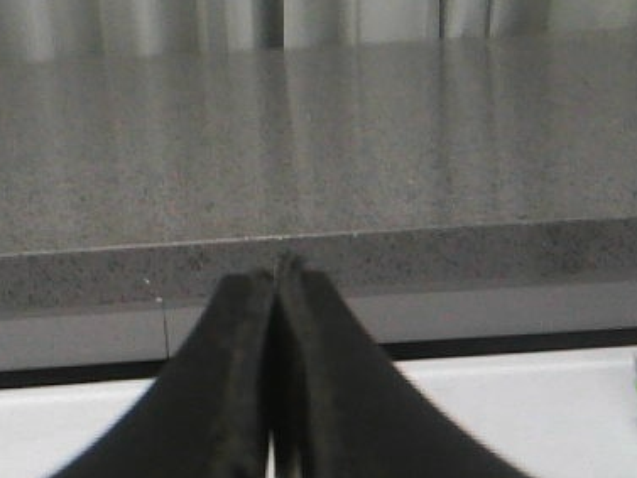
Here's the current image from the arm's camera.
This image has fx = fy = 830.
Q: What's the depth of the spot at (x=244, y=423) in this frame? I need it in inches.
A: 3.3 inches or so.
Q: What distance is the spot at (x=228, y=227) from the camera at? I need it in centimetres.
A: That's 54.9 centimetres.
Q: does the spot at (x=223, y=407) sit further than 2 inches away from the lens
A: Yes.
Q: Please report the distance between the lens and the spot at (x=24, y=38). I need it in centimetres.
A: Maybe 109.2 centimetres.
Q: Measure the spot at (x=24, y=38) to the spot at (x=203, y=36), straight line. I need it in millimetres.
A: They're about 245 millimetres apart.
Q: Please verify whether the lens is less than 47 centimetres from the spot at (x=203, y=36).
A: No.
